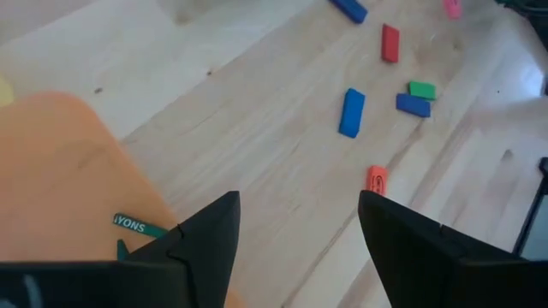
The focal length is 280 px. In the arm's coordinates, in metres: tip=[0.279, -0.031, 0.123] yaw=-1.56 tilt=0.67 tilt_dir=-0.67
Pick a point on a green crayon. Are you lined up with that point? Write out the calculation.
Green crayon: at (137, 226)
Spot straight below the gripper: (218, 202)
Error right in the picture: about -0.058 m
Error up in the picture: about -0.017 m
Picture right, in the arm's axes = (cos(yaw), sin(yaw)) = (cos(-1.56), sin(-1.56)) = (0.011, -1.000)
Picture up, in the arm's axes = (-sin(yaw), cos(yaw)) = (1.000, 0.011)
Move = error right * picture right + error up * picture up = -0.058 * (0.011, -1.000) + (-0.017) * (1.000, 0.011) = (-0.018, 0.058) m
New position = tip + move = (0.279, -0.031) + (-0.018, 0.058) = (0.261, 0.027) m
Distance to move = sqrt((-0.018)^2 + 0.058^2) = 0.061 m
Lined up (within 0.02 m)? 0.061 >= 0.02, so no
